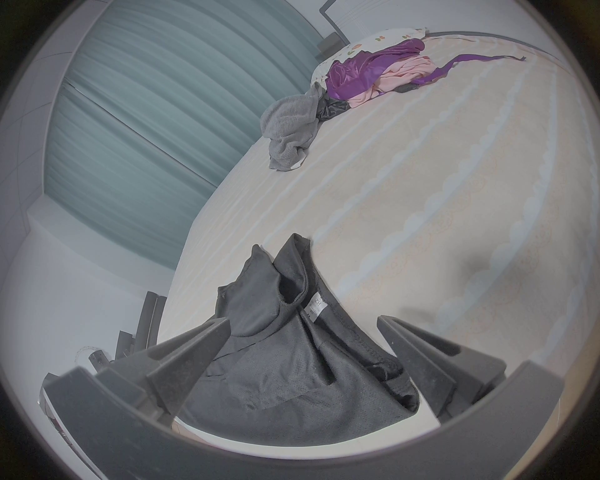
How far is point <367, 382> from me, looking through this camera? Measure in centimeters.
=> The range from the camera to point <367, 382> is 9.0 centimeters.
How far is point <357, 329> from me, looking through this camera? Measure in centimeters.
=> The range from the camera to point <357, 329> is 12.1 centimeters.
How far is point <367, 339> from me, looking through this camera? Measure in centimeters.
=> The range from the camera to point <367, 339> is 11.2 centimeters.
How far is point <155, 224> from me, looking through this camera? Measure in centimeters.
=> The range from the camera to point <155, 224> is 154.6 centimeters.
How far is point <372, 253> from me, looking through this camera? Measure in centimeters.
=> The range from the camera to point <372, 253> is 14.6 centimeters.
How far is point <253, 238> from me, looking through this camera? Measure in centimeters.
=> The range from the camera to point <253, 238> is 32.0 centimeters.
